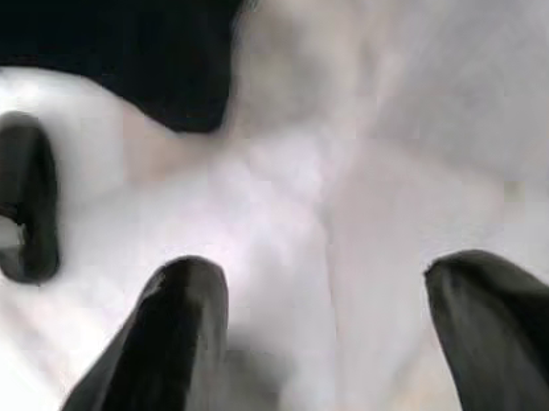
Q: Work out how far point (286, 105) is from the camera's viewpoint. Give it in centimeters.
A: approximately 63.9 cm
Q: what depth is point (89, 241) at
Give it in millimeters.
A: approximately 621 mm
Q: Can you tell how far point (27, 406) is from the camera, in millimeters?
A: approximately 614 mm
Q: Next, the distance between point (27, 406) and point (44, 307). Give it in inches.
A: approximately 4.8 in
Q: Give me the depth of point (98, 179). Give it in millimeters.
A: approximately 624 mm
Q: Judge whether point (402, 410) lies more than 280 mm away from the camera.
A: yes
